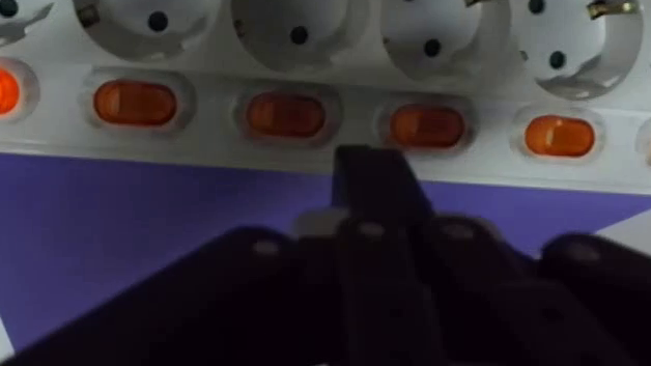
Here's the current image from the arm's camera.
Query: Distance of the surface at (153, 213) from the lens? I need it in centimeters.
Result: 24.7 centimeters.
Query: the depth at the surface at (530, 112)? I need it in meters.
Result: 0.232 meters.
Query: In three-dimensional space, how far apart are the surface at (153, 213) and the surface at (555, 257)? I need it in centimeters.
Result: 15.1 centimeters.
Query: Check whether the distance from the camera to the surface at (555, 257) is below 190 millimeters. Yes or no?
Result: Yes.
